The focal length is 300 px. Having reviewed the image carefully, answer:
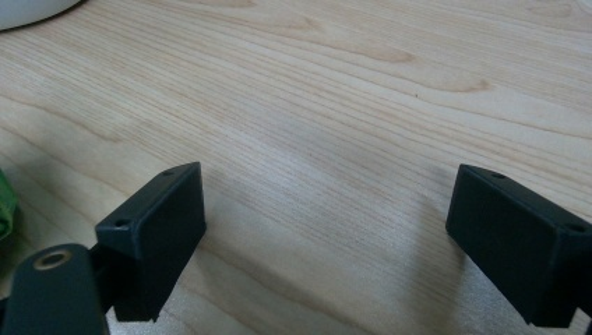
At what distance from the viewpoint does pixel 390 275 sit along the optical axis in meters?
0.095

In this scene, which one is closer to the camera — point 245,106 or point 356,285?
point 356,285

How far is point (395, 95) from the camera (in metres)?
0.127

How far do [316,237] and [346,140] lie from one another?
40 millimetres

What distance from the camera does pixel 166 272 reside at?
0.070 meters

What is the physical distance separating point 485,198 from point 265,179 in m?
0.068

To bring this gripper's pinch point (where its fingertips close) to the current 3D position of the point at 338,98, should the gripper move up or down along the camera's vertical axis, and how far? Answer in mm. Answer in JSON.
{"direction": "up", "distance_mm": 35}

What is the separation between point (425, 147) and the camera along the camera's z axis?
0.380 ft

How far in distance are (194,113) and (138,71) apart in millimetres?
37

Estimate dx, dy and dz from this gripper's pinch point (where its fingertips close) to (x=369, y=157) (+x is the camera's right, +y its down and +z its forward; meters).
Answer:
(0.019, -0.010, 0.002)

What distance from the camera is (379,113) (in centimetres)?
12.3

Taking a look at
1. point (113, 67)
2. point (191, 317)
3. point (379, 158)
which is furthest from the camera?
point (113, 67)

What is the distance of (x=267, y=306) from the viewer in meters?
0.091

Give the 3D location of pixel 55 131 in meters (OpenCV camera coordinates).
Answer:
(-0.095, -0.014, 0.120)

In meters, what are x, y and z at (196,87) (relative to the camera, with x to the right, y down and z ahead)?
(-0.043, -0.034, 0.130)

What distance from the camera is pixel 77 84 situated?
5.15 inches

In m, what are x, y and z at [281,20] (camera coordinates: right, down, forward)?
(-0.007, -0.073, 0.149)

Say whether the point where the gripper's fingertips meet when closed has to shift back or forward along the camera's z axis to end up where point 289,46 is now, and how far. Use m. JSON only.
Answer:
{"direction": "forward", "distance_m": 0.029}

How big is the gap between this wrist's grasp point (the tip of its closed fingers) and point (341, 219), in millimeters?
16

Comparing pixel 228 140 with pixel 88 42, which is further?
pixel 88 42

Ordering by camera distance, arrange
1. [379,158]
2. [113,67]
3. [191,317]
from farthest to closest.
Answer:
[113,67]
[379,158]
[191,317]

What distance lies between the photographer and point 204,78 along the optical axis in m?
0.132

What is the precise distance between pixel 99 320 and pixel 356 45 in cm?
13.8

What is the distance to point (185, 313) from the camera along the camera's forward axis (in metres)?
0.090

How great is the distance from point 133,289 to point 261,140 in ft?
0.226

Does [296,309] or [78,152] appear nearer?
[296,309]

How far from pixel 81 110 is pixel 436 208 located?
143 mm
